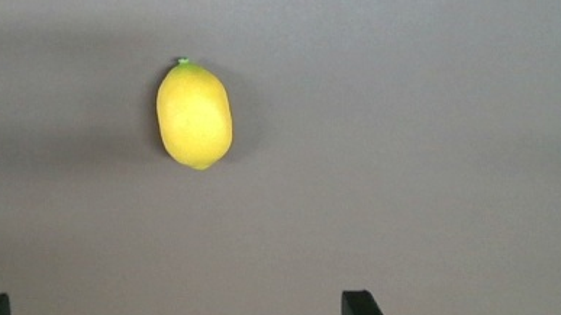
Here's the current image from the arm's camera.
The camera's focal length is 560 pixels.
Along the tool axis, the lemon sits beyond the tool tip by 10.9 inches.
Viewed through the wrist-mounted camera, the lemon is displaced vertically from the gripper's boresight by 0.6 inches up.
